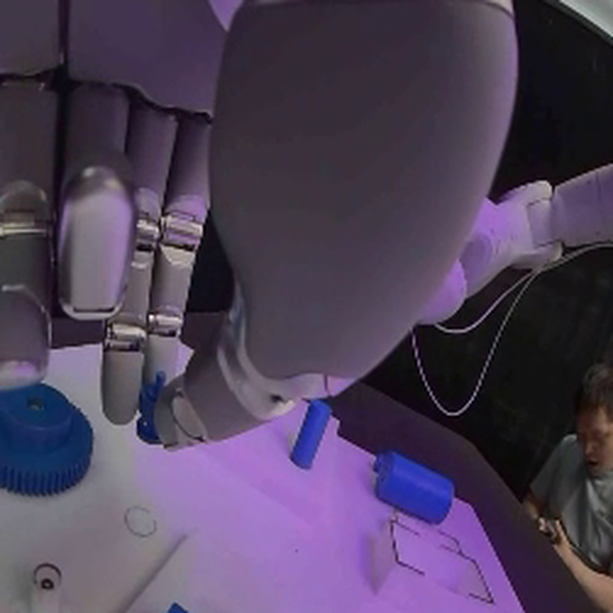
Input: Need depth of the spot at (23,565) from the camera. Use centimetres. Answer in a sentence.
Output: In camera coordinates, the spot at (23,565) has a depth of 6.9 cm.
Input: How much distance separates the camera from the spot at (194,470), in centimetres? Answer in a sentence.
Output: From where the picture was taken, the spot at (194,470) is about 17.5 cm away.
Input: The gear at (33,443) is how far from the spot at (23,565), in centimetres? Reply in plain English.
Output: Straight-line distance, the spot at (23,565) to the gear at (33,443): 4.4 cm.
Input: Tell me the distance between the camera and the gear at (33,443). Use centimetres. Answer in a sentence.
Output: The gear at (33,443) appears at a camera distance of 9.9 cm.
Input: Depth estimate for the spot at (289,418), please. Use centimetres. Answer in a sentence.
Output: The range from the camera to the spot at (289,418) is 27.6 cm.
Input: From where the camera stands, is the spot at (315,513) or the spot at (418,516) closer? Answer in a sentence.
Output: Comparing the spot at (315,513) and the spot at (418,516), the smaller distance from the camera belongs to the spot at (315,513).
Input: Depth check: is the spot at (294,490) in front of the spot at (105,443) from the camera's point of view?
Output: no
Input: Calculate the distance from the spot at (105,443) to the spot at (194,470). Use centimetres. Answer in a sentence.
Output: The estimated distance from the spot at (194,470) to the spot at (105,443) is 5.3 cm.
